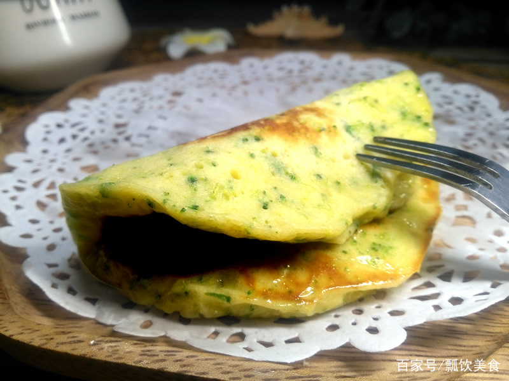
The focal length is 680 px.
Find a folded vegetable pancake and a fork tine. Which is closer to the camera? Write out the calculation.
Folded vegetable pancake: pixel (266, 211), depth ≈ 21.0 cm
Fork tine: pixel (436, 163), depth ≈ 23.7 cm
Compare the depths: 21.0 < 23.7
Closer to the camera: folded vegetable pancake
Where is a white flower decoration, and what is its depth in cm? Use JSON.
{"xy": [197, 42], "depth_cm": 47.9}
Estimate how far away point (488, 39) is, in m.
0.521
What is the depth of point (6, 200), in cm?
27.1
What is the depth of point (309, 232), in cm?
20.7
